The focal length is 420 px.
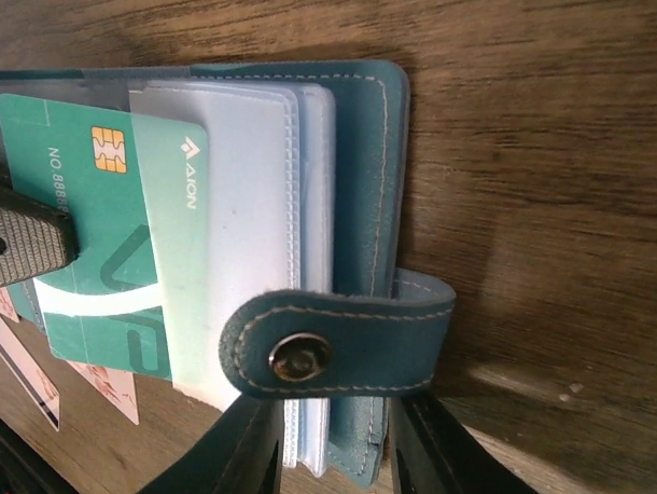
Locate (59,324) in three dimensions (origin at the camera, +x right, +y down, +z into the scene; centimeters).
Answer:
(-8.5, 2.4, 13.1)

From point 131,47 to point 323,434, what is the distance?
11.7 cm

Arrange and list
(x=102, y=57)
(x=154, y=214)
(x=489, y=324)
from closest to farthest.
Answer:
(x=489, y=324) → (x=154, y=214) → (x=102, y=57)

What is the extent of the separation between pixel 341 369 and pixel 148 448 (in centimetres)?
18.2

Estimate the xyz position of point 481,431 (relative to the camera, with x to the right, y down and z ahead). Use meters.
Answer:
(0.034, 0.041, 0.093)

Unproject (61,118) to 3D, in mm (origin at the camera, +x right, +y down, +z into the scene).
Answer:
(-65, -32, 102)

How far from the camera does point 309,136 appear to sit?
8.0 cm

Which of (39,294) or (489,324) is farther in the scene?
(39,294)

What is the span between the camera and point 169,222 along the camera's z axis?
0.105 m

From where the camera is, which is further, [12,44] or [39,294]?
[12,44]

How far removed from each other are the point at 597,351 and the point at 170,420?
169 millimetres

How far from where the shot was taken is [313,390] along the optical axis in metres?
0.072

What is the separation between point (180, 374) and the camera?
125mm

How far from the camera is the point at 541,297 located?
0.075m

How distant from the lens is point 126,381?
0.195 m

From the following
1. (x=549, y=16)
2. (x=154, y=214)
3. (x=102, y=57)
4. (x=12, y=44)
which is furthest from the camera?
(x=12, y=44)

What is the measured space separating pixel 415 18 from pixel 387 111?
16 millimetres

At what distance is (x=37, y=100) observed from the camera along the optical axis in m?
0.101

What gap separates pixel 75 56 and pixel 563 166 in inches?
5.77

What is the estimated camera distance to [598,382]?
0.243ft

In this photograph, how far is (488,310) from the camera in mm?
82

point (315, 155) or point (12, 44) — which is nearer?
point (315, 155)
